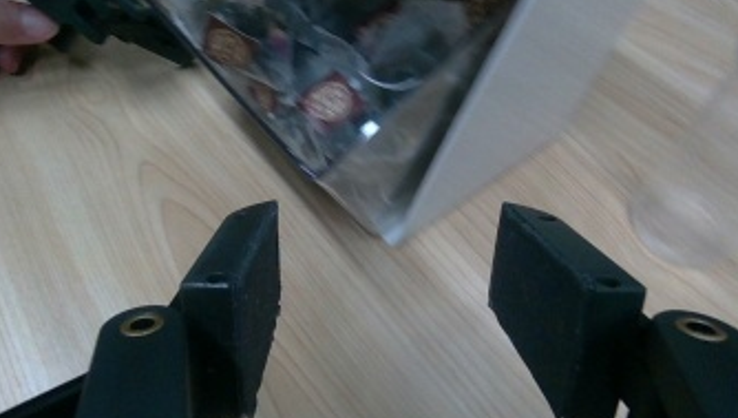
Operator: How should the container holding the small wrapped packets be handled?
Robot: It should be gripped gently by its sides and kept steady so that its contents do not spill.
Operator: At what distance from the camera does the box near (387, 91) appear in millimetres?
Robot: 167 mm.
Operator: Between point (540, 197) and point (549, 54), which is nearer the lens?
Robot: Point (549, 54).
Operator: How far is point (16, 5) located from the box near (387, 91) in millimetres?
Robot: 206 mm.
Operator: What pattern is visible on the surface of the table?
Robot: Light wood grain
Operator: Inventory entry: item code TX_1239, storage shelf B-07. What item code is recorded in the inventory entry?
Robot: The item code recorded in the inventory entry is TX_1239.
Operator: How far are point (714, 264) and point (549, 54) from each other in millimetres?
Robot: 142 mm.
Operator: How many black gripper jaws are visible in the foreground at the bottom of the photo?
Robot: There are two black gripper jaws in the foreground.
